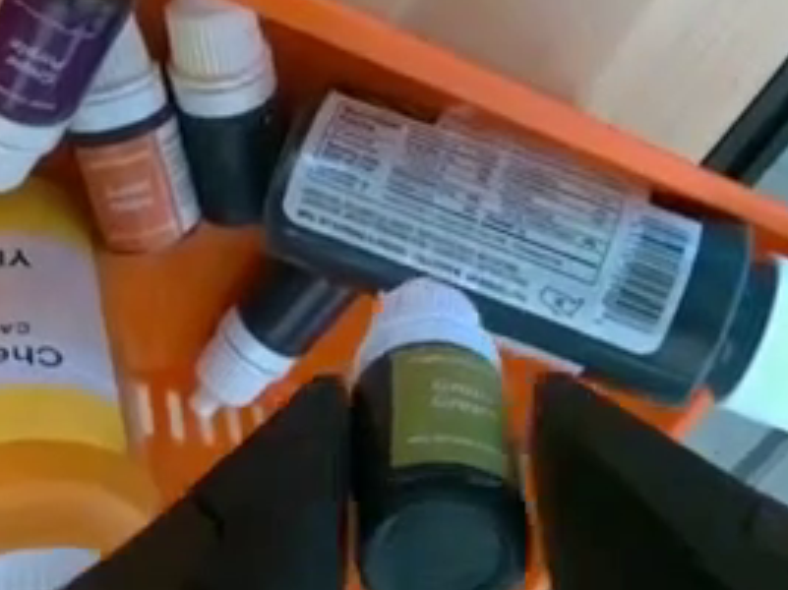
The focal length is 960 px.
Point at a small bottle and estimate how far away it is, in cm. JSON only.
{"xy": [438, 485], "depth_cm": 8.2}
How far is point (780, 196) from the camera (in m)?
0.235
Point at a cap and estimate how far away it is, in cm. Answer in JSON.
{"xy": [786, 393], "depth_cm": 15.0}
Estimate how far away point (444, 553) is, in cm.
8.4
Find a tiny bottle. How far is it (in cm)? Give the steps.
Location: (122, 131)
Opposite edges: (78, 155), (176, 125)
Size in the image = sqrt((176 - 78)^2 + (155 - 125)^2) = 102 px
Actual size ≈ 1.5 cm
Distance from the camera = focal length * actual size / size in the image = 960 * 1.5 / 102 = 14.1 cm
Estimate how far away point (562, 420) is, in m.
0.093
